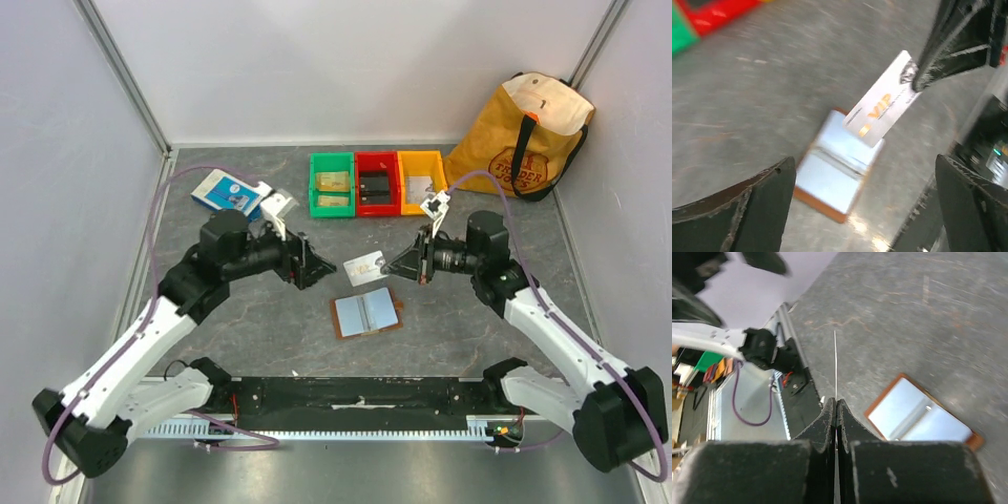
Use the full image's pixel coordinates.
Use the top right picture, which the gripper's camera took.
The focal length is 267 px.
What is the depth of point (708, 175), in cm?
34.8
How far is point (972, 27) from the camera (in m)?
0.24
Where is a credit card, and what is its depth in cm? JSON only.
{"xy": [881, 100], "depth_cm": 23.5}
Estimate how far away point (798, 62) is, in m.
0.45
